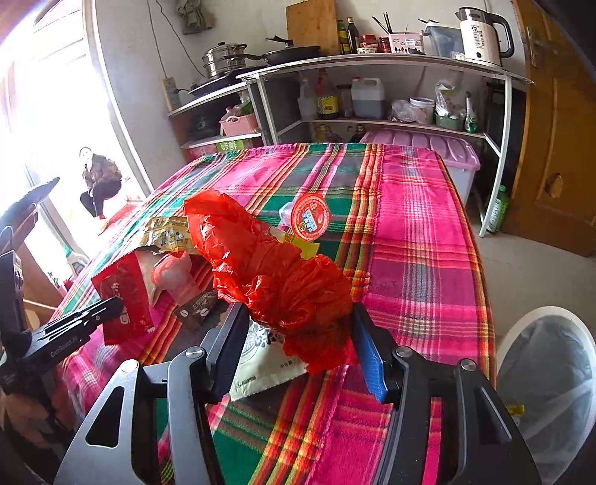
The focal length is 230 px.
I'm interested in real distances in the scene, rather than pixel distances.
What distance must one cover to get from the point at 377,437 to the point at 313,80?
1.289 metres

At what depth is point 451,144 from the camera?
77.8cm

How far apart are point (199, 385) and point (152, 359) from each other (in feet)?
0.477

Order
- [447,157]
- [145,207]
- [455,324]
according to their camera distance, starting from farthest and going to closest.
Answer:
[447,157] > [145,207] > [455,324]

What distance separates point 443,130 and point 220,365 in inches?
45.80

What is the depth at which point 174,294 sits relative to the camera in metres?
0.191

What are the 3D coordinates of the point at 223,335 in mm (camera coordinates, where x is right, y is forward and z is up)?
(-30, 86, -34)

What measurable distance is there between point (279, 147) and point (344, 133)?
853mm

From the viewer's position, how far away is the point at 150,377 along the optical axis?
61 millimetres

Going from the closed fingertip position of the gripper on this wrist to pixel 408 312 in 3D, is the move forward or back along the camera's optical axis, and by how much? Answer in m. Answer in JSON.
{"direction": "forward", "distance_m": 0.021}

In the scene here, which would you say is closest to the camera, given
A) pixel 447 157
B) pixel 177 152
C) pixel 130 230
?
pixel 130 230

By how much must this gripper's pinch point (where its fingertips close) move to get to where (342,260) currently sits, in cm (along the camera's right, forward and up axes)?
(3.9, 7.1, 2.8)

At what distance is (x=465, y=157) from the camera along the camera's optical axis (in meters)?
0.684

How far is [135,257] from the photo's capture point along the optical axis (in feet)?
0.680

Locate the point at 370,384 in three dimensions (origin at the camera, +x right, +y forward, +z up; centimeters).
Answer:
(2.8, 7.4, -5.1)

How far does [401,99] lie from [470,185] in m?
0.572

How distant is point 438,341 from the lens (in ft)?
0.419

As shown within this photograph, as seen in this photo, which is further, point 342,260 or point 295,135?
point 295,135

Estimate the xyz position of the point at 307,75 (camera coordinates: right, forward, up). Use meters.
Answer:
(0.055, 0.937, 0.914)

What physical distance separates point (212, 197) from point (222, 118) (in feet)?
3.863

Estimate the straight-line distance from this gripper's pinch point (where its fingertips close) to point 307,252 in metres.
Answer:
0.092

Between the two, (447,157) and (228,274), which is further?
(447,157)

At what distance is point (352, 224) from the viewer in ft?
0.766

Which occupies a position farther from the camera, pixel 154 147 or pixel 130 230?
pixel 154 147

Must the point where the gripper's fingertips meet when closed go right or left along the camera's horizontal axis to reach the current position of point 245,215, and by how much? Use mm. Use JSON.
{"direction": "left", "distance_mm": 29}

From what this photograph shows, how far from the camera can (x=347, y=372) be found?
12.9 centimetres

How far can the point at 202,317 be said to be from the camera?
0.582 feet
